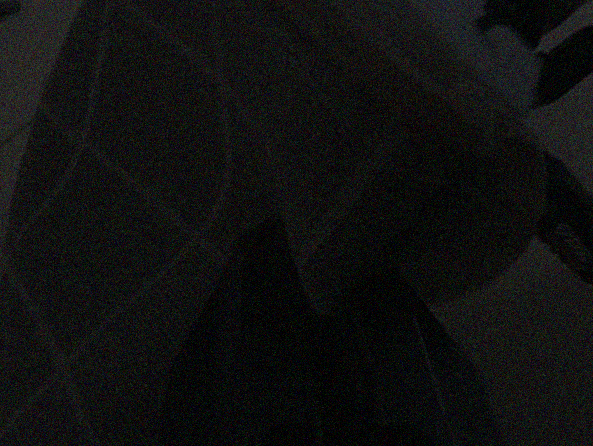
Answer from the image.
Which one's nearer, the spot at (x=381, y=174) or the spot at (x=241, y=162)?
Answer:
The spot at (x=381, y=174).
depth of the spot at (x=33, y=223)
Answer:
14.6 centimeters.
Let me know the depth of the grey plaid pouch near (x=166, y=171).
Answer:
11.5 centimeters.
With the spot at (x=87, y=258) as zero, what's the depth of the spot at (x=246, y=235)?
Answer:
-4.6 centimeters.
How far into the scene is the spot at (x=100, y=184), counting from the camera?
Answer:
12.9 centimeters.
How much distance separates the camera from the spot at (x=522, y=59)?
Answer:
13.5 centimeters.
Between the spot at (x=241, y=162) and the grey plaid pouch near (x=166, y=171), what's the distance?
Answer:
2.1 centimeters.
